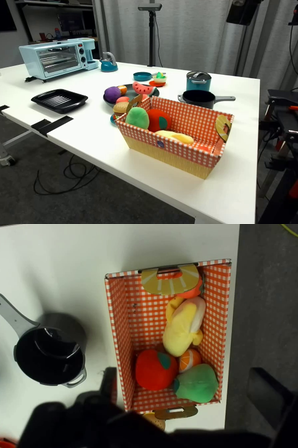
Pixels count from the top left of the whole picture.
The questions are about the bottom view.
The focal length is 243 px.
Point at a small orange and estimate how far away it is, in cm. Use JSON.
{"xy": [189, 359], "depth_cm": 46.9}
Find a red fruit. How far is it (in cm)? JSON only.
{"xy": [156, 370], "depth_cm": 43.8}
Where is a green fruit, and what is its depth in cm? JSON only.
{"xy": [197, 383], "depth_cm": 41.8}
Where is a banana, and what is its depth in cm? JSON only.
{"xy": [181, 328], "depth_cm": 41.5}
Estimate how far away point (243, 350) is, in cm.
145.9
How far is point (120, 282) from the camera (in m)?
0.406
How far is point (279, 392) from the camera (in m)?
0.126
